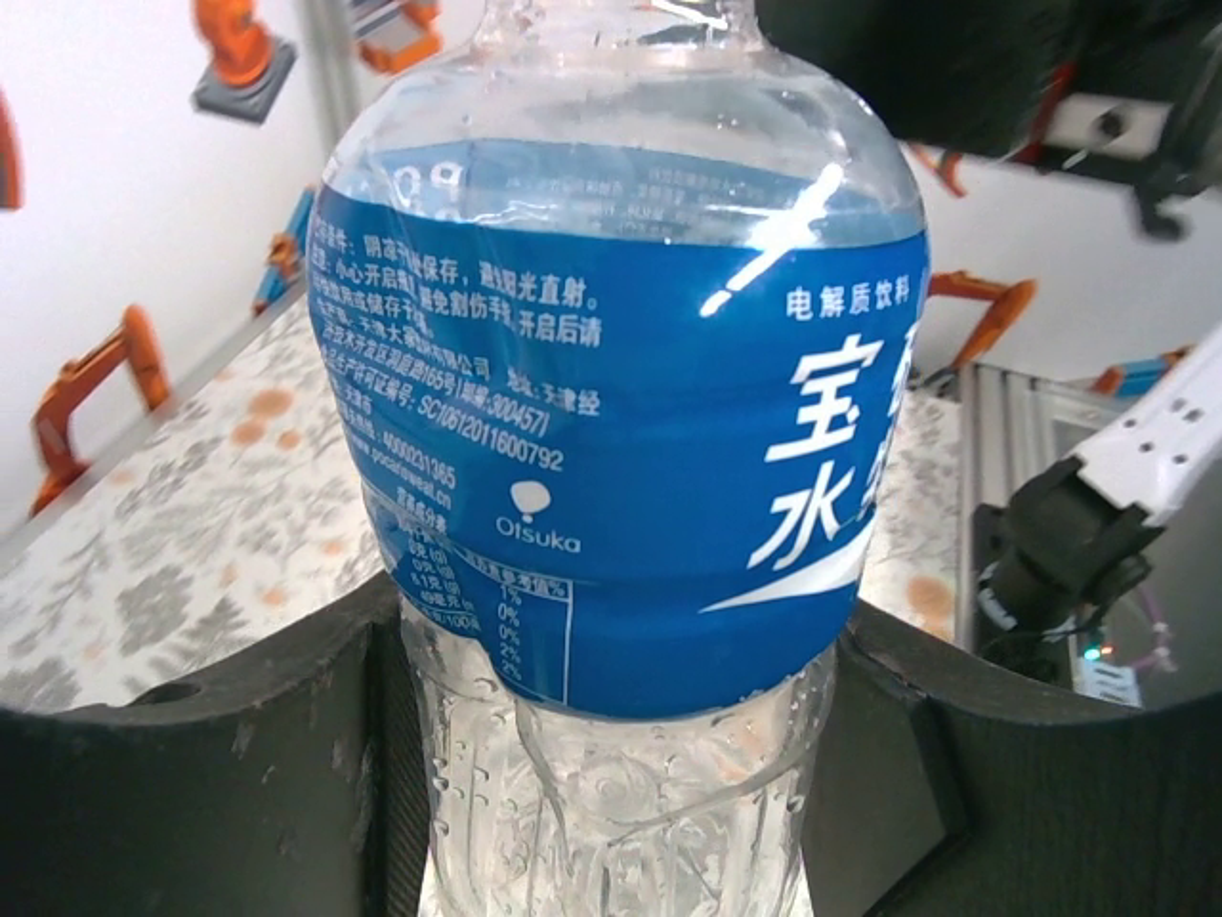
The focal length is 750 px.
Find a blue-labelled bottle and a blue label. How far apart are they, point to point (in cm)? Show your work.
Blue-labelled bottle: pixel (621, 253), depth ≈ 5.0 cm
Blue label: pixel (617, 444), depth ≈ 5.6 cm
Difference across the image ≈ 1.3 cm
Depth difference = 5.6 − 5.0 = 0.6 cm
Straight-line distance = √(difference across the image² + depth difference²) = √(1.3² + 0.6²) = 1.4 cm
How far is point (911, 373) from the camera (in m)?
0.835
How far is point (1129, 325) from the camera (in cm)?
72.3
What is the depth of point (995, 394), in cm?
77.1
